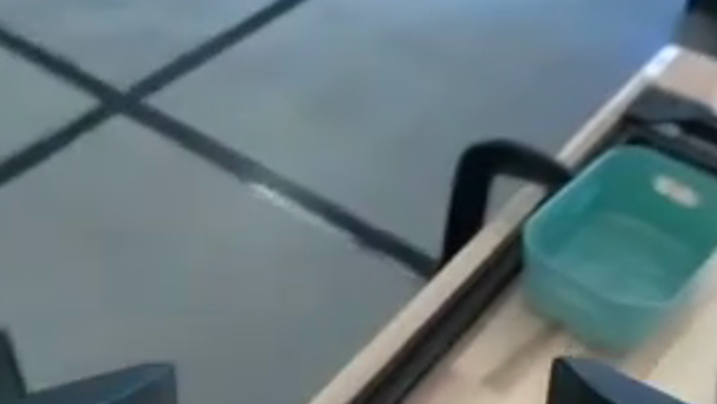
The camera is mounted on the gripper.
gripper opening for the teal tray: 11.8 cm.
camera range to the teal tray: 66.3 cm.
